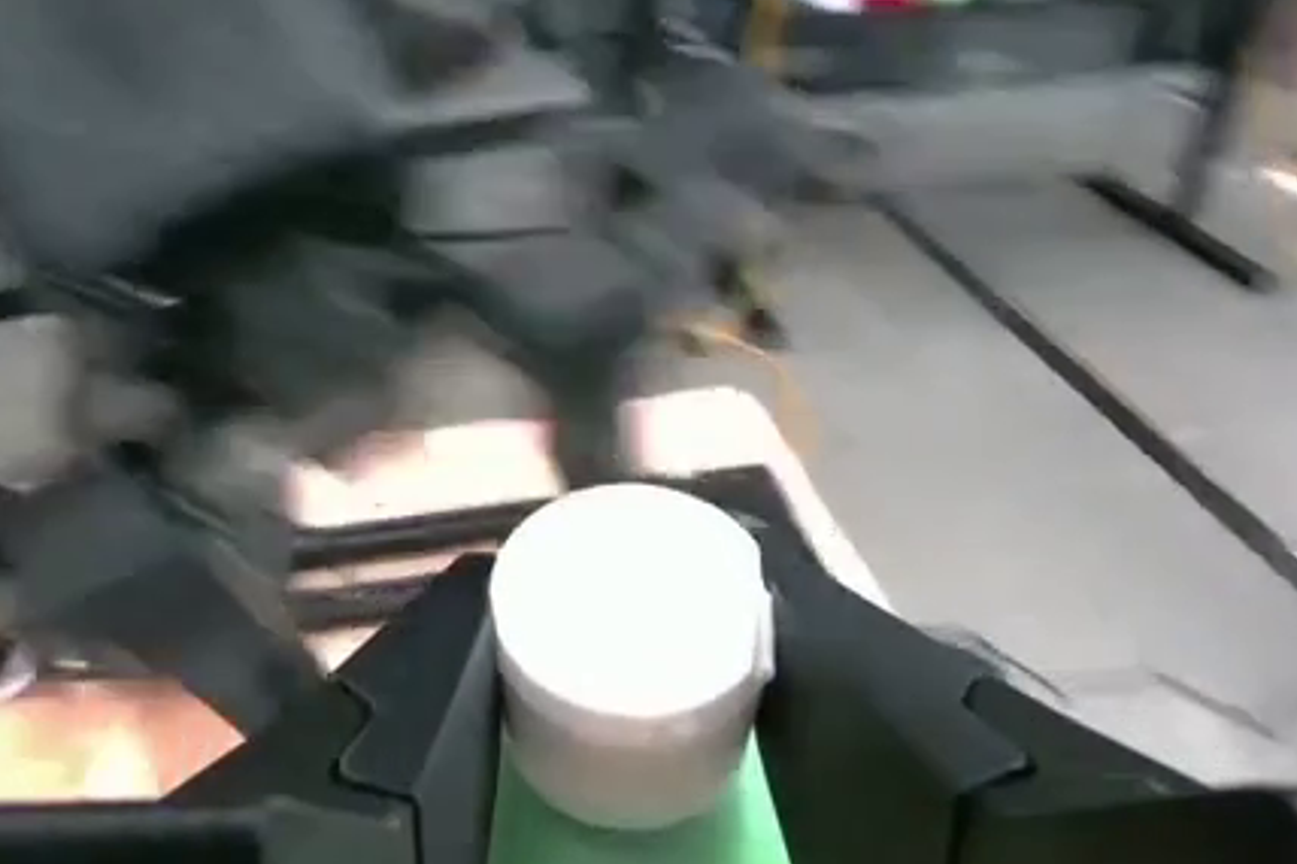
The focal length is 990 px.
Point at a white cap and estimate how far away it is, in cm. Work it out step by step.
Pixel: (625, 586)
Endpoints: (614, 485), (659, 825)
Span in pixels = sqrt((659 - 614)**2 + (825 - 485)**2) = 343 px
True span ~ 3.3 cm
Depth = focal length * true span / span in pixels = 990 * 3.3 / 343 = 9.5 cm
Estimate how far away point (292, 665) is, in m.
0.168
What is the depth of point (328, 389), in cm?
16.8
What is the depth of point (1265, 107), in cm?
332.2
